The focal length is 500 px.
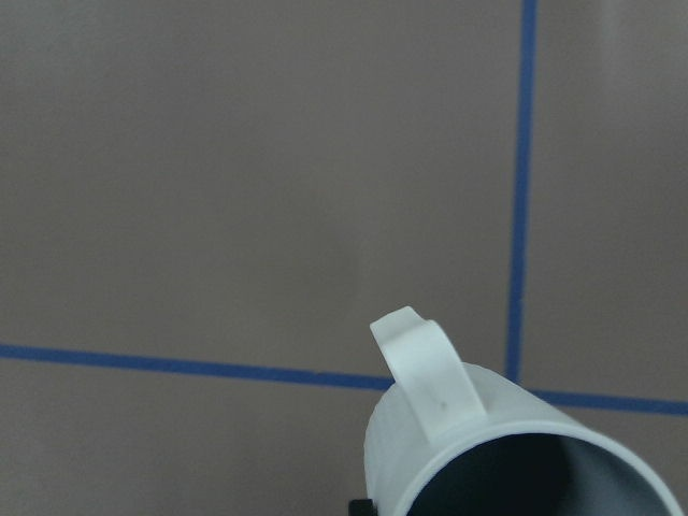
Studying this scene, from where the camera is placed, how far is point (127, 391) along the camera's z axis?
1.157 feet

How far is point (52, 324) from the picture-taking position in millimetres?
356

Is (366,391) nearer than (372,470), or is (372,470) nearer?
(372,470)

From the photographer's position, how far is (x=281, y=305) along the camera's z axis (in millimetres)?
345

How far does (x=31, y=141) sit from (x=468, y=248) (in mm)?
315

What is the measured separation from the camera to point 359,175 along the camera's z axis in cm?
34.0

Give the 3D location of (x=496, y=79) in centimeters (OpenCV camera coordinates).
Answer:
(10.1, -12.1, 33.3)

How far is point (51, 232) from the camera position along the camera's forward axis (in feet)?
1.16

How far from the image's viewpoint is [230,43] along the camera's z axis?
1.129 feet

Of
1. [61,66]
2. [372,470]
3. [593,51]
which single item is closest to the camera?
[372,470]

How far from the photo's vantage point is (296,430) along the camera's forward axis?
1.133 ft

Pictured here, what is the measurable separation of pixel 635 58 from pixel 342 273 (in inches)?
9.44

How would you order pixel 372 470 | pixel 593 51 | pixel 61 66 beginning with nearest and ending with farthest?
pixel 372 470, pixel 593 51, pixel 61 66

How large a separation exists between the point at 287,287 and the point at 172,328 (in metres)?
0.09

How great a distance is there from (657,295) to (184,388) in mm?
325

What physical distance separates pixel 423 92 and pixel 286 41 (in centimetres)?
10.0

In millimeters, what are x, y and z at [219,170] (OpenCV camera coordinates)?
(-86, -63, 346)

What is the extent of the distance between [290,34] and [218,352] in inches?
8.81

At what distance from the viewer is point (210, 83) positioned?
0.34m

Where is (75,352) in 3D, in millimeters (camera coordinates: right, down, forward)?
(-191, 65, 356)

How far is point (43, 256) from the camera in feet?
1.17

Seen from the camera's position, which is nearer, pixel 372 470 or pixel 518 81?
pixel 372 470

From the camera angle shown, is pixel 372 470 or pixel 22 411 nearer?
pixel 372 470
